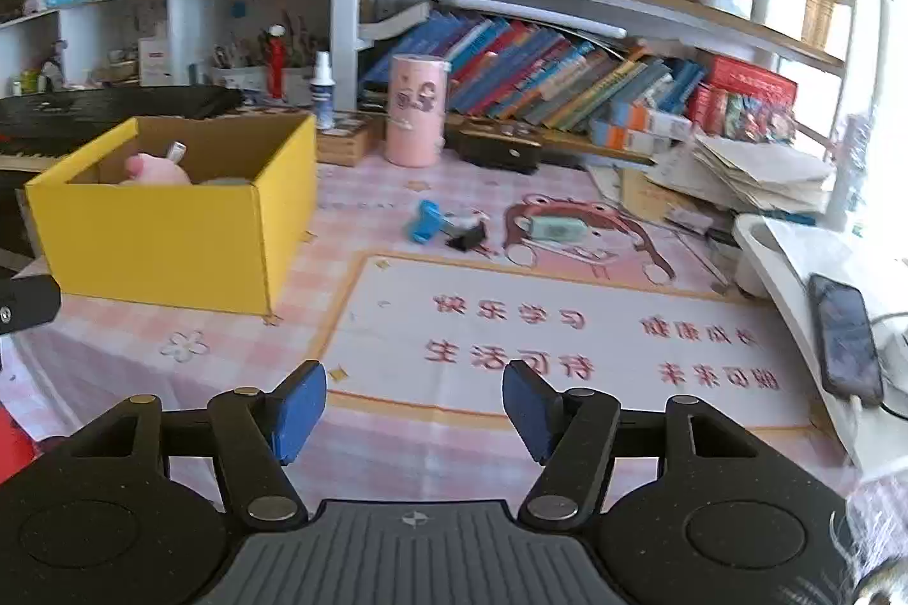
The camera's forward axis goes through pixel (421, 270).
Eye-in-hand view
Q: Find the pink cylinder in the camera frame (x right, y down, z forward) and report its coordinates in m.
A: (0.008, -0.202, 0.645)
Q: Give three numbers, x, y, z, in m: the position of the black binder clip relative to the camera, with axes x right, y down, z forward.
A: (0.059, -0.019, 0.487)
